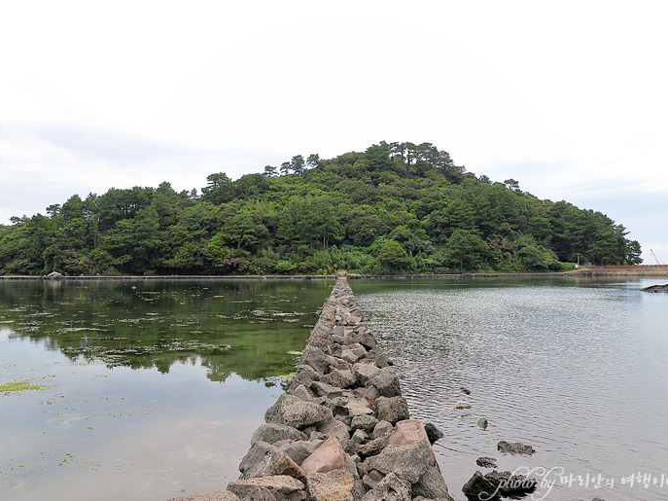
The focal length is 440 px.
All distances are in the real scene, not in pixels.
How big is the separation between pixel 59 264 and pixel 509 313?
204ft

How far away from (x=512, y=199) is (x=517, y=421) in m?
74.1

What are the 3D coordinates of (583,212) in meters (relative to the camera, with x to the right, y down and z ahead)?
(42.80, -6.50, 74.90)

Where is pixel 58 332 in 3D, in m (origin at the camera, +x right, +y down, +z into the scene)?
(-8.23, 2.44, 12.95)

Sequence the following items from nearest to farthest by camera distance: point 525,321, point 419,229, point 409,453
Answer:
point 409,453 → point 525,321 → point 419,229

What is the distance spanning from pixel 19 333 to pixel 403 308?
14973mm

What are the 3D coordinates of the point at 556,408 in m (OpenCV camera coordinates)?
(3.42, 2.42, 6.71)

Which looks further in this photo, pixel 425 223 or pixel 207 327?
pixel 425 223

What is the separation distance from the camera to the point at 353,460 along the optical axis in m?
4.11

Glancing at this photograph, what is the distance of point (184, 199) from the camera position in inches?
2962

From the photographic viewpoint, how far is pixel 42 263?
63446 millimetres

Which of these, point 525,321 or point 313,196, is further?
point 313,196

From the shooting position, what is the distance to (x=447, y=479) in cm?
456

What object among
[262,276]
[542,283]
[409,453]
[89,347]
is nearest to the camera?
[409,453]

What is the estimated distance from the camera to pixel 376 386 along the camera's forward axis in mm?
6286

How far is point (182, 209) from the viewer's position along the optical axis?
70184 millimetres

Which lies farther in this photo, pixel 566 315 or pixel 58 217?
pixel 58 217

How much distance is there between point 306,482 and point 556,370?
7.55m

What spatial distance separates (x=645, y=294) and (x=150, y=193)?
64417 millimetres

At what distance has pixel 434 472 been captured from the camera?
3.75 meters

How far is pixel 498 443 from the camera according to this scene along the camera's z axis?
17.6ft

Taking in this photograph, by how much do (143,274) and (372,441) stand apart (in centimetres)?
6345

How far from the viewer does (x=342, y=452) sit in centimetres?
391
